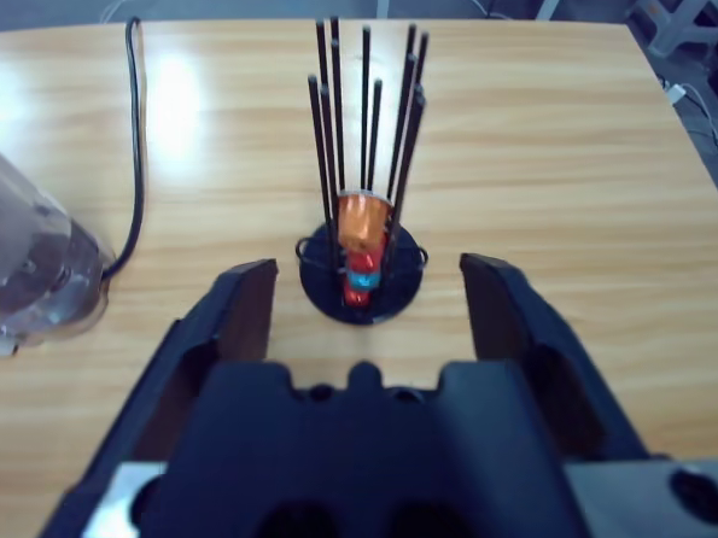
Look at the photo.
Query: Can you tell me which is farther away, point (505, 1) or point (635, 58)?
A: point (635, 58) B: point (505, 1)
Result: B
Query: Camera distance of point (616, 63)?
A: 0.785 m B: 1.336 m C: 0.462 m
Result: C
Query: I wonder if point (17, 322) is further away from the camera than point (165, 386).
A: Yes B: No
Result: A
Query: Camera-to-point (155, 215) range?
A: 0.515 m B: 0.342 m
Result: B
Query: Could you work out the distance between point (155, 215) and point (165, 386)?
A: 0.324 m B: 0.161 m
Result: A
Query: For this image, determine the depth of point (302, 80).
A: 0.879 m B: 0.611 m C: 0.425 m D: 0.295 m
Result: C
